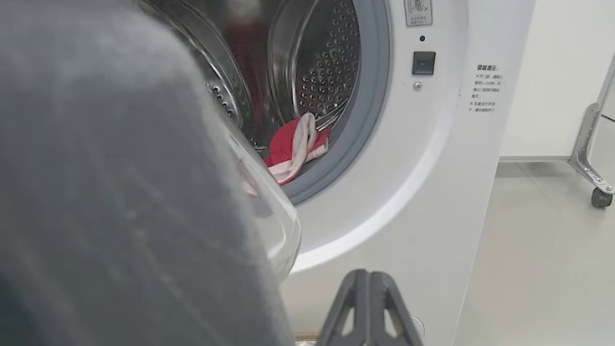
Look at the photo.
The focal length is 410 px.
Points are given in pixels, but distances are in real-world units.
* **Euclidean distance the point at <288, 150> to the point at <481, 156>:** 0.21 meters
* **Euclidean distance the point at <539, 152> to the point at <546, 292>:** 0.49 meters
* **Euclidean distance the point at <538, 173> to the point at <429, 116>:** 0.91 meters
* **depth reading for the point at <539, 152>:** 1.07 meters
